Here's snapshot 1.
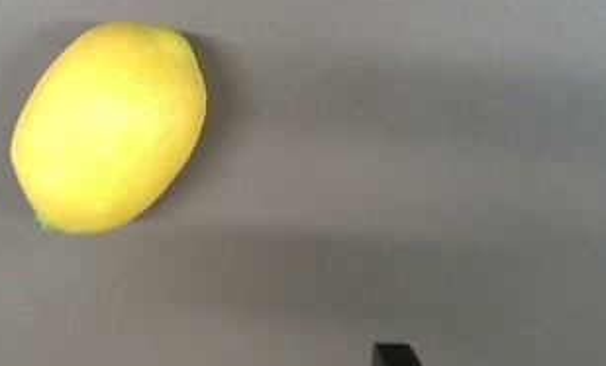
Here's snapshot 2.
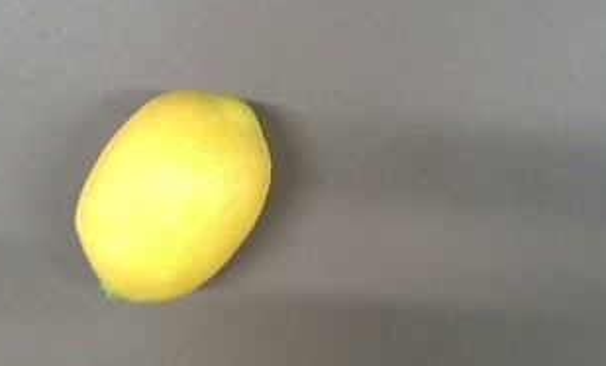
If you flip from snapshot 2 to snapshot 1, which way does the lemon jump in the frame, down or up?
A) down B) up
B
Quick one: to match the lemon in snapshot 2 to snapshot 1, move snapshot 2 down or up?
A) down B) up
B
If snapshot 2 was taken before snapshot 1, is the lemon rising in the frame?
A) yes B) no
A
